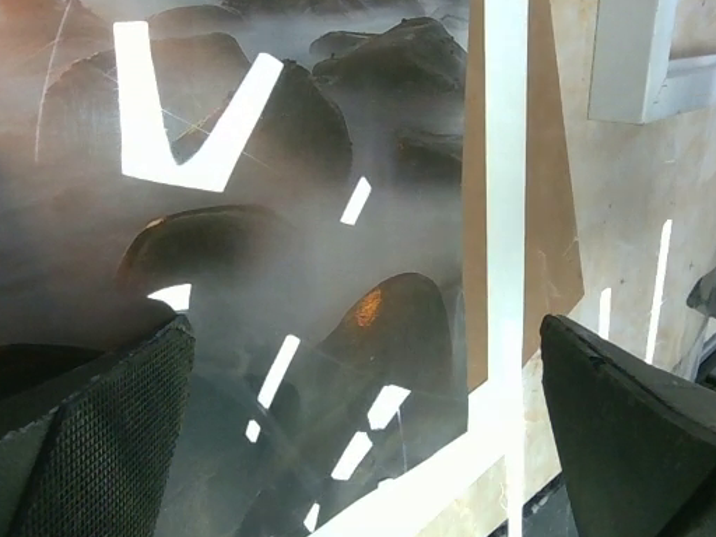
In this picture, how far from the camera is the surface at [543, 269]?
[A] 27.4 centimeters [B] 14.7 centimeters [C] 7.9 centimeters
[A] 27.4 centimeters

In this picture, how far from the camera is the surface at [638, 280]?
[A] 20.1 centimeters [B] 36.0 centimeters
[B] 36.0 centimeters

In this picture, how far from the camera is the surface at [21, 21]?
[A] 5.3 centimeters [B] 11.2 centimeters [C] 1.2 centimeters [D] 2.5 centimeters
[B] 11.2 centimeters

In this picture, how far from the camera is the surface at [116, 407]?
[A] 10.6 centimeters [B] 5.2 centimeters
[A] 10.6 centimeters

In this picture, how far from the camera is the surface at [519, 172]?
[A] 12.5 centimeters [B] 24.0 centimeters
[B] 24.0 centimeters

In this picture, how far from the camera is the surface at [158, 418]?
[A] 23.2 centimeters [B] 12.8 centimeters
[B] 12.8 centimeters

